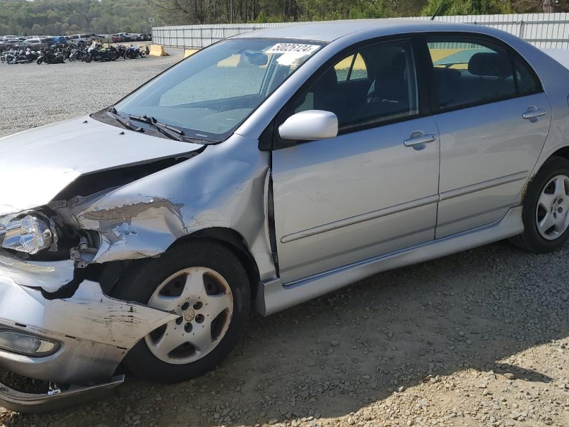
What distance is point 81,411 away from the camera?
2.89 m

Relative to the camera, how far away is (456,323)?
370 centimetres

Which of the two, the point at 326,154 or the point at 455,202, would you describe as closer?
the point at 326,154

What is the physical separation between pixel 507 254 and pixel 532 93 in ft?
3.99

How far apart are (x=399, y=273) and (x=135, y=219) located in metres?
2.23

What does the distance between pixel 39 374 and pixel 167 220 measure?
87 cm

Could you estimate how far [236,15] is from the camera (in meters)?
68.9

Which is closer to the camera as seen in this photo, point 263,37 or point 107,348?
point 107,348

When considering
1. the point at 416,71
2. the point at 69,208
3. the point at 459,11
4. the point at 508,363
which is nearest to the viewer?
the point at 69,208

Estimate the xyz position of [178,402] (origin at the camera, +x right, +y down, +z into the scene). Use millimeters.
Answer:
(-514, 909, 2964)

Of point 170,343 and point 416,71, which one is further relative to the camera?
point 416,71

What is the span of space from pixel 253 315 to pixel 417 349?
1.01 metres

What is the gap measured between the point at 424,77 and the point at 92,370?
8.61 ft

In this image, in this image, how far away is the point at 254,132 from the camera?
319cm

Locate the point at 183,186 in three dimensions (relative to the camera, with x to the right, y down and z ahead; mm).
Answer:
(-484, -131, 2916)

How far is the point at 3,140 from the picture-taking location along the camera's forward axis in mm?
3702

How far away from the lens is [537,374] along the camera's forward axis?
3.18 metres

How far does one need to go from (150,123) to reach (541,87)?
2808 mm

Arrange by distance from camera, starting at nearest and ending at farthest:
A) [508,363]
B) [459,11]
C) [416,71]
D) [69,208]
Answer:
[69,208] < [508,363] < [416,71] < [459,11]

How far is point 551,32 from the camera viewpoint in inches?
816

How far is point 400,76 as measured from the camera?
3847 mm

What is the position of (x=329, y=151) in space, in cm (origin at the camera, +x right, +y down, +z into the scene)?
(25, -34, 337)

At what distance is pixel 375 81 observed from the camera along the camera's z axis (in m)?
3.80
